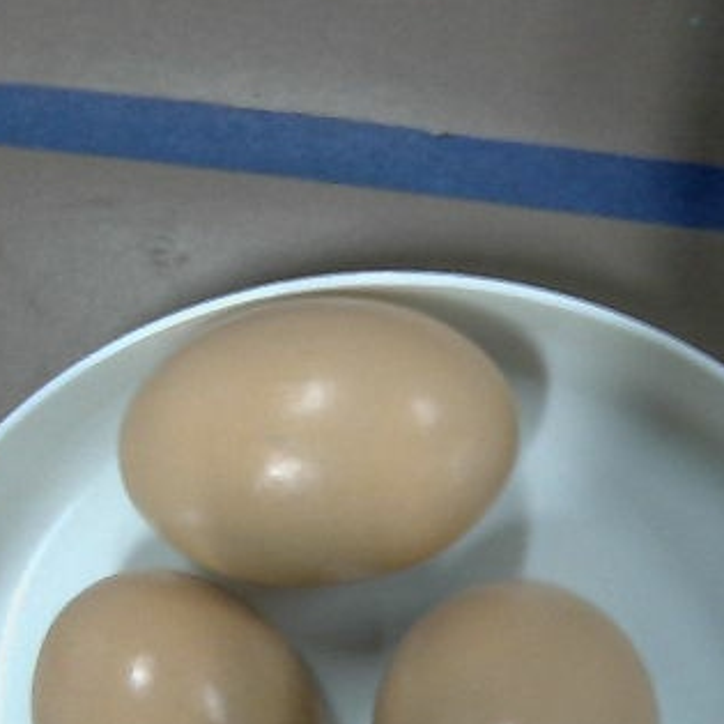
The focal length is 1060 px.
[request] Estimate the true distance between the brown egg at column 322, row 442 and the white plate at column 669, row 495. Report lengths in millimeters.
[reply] About 63 millimeters.
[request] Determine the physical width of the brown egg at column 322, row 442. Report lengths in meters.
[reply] About 0.041 meters.
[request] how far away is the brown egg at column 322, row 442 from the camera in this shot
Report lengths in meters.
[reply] About 0.146 meters.
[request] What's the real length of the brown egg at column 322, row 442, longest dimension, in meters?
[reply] About 0.058 meters.
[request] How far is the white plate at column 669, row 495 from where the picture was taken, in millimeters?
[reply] About 176 millimeters.
